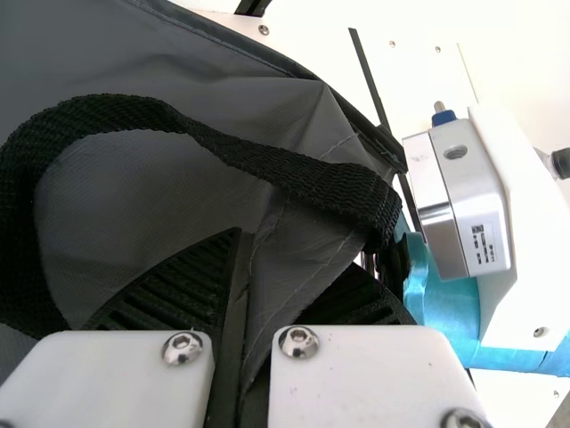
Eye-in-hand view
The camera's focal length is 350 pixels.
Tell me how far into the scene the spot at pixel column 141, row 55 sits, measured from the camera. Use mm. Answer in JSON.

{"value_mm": 334}

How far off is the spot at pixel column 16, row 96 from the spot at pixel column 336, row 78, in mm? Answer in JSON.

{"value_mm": 368}

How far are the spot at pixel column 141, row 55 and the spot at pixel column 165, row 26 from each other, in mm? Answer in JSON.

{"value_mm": 44}

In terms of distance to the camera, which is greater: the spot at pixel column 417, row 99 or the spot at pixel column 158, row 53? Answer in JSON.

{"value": "spot at pixel column 417, row 99"}

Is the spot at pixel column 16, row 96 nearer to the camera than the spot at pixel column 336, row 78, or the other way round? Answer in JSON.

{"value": "spot at pixel column 16, row 96"}

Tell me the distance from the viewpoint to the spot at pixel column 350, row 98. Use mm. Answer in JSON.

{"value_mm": 492}

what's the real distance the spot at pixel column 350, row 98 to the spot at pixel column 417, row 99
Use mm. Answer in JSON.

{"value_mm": 157}

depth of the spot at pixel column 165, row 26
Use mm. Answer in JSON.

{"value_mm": 349}

